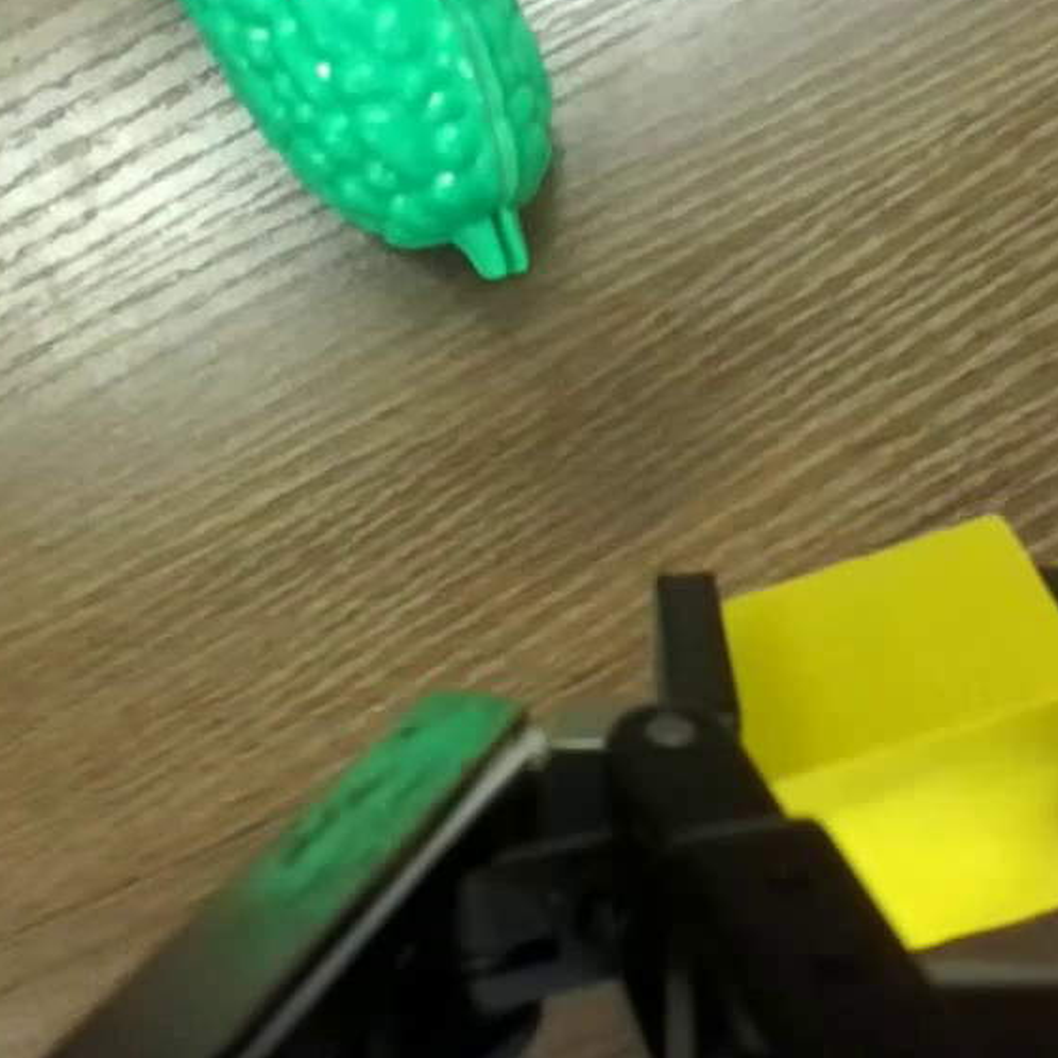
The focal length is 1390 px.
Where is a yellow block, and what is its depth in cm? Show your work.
Pixel: (915, 673)
Edges: (872, 556), (991, 928)
Apparent size = √((991 - 872)² + (928 - 556)²) = 391 px
Actual size ≈ 4.3 cm
Distance = focal length × actual size / apparent size = 1390 × 4.3 / 391 = 15.3 cm
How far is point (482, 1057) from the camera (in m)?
0.118
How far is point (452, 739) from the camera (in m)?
0.123
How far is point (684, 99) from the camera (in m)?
0.231
